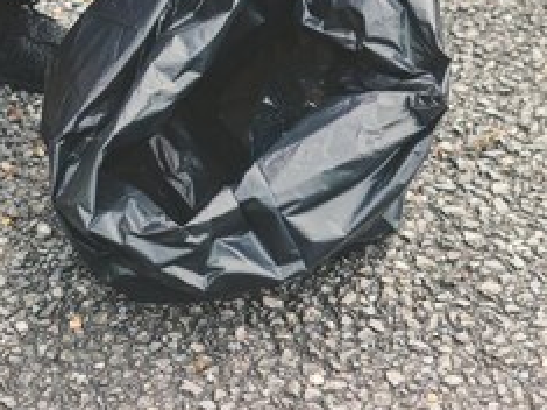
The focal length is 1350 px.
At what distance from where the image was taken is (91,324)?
7.34ft

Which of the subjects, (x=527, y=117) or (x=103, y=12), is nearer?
(x=103, y=12)

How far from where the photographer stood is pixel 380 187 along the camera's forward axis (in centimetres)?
216

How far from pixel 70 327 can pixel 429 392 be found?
599 millimetres

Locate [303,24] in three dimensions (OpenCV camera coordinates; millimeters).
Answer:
(50, -292, 2204)

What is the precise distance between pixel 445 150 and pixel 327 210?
51 cm

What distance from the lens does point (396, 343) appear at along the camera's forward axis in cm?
221

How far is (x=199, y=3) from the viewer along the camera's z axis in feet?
7.26

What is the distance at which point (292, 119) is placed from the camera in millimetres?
2294

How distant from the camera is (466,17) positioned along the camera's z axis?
2.82 meters

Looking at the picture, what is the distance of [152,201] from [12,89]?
65 centimetres

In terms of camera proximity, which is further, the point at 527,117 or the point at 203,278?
the point at 527,117

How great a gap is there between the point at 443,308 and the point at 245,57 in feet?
1.81

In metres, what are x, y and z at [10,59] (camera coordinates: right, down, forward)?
(-0.49, -0.27, 2.57)

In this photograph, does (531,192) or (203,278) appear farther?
(531,192)

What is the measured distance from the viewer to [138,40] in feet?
7.00

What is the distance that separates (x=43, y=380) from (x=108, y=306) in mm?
174

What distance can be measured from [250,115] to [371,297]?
37 cm

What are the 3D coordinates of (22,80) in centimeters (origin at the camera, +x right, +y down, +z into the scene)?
(-48, -24, 261)

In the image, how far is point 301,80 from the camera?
2.30m

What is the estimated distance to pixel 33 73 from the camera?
2.59 m
